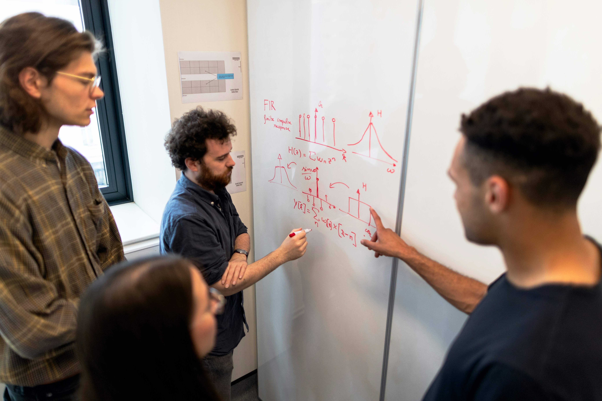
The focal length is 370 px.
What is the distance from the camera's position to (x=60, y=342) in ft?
3.23

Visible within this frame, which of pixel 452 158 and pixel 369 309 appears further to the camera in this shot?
pixel 369 309

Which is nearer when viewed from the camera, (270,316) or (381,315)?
(381,315)

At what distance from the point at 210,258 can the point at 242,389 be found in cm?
133

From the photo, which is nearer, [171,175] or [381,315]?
[381,315]

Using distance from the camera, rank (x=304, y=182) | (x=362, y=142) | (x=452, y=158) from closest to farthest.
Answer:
(x=452, y=158)
(x=362, y=142)
(x=304, y=182)

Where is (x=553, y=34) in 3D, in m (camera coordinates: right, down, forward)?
(0.53, -0.35, 0.78)

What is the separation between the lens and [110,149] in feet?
6.97

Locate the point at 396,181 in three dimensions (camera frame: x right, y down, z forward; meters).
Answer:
(0.29, -0.06, 1.14)

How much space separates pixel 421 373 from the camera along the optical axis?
1223 millimetres

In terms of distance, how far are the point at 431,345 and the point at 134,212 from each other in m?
1.69

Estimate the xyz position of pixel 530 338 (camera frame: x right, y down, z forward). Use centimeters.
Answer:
(33, 20, 54)

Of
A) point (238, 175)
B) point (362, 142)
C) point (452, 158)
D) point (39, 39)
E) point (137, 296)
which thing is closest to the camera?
point (137, 296)

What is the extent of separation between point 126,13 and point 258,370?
77.9 inches

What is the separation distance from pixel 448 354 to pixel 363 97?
787 mm

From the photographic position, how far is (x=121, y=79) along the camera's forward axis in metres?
1.99

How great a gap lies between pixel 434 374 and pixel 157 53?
64.5 inches

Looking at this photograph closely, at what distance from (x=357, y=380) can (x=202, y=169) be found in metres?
1.02

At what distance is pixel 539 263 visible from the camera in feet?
1.94

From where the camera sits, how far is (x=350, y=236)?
4.42 ft

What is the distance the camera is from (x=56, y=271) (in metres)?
1.01

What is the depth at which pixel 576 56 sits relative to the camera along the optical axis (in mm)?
766

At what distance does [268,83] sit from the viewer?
160cm
